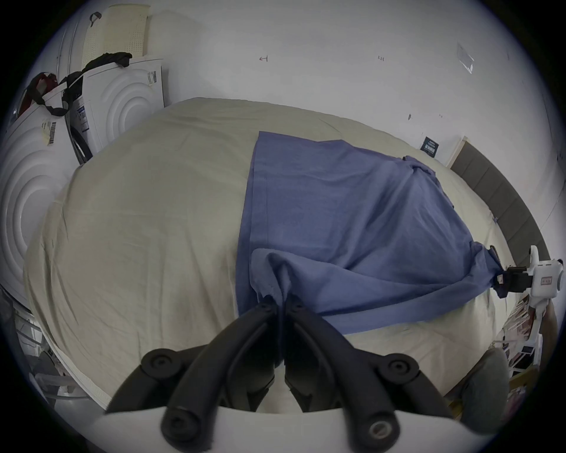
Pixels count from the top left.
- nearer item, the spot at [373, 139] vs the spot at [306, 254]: the spot at [306, 254]
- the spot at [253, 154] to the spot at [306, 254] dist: 222 millimeters
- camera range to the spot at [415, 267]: 177 millimeters
